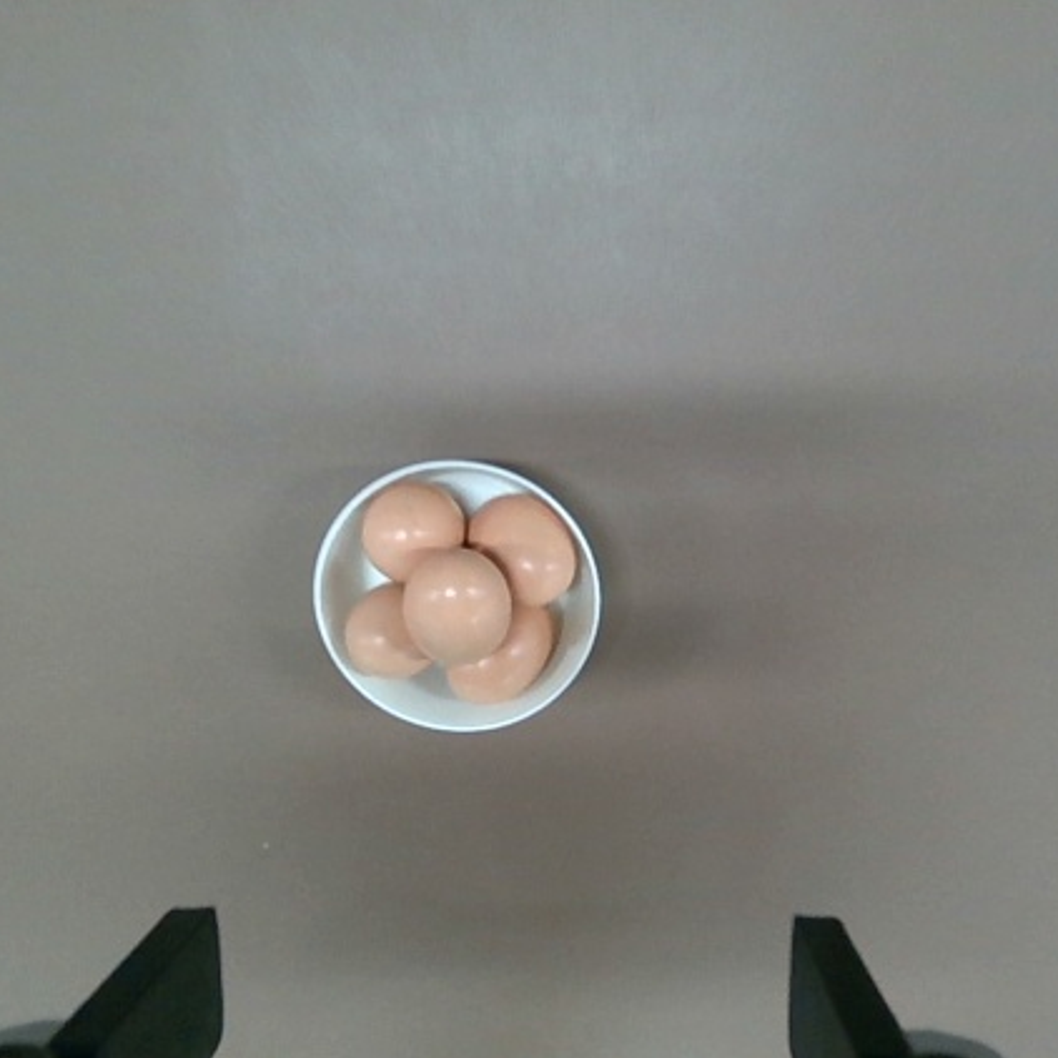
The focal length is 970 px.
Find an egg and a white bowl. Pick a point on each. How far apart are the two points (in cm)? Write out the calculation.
Egg: pixel (517, 530), depth ≈ 39.6 cm
White bowl: pixel (424, 703), depth ≈ 42.6 cm
Difference across the image ≈ 8.6 cm
Depth difference = 42.6 - 39.6 = 3.0 cm
Distance = √(difference across the image² + depth difference²) = √(8.6² + 3.0²) = 9.1 cm
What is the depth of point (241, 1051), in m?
0.533
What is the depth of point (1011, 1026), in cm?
53.3
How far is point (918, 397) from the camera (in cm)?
42.6
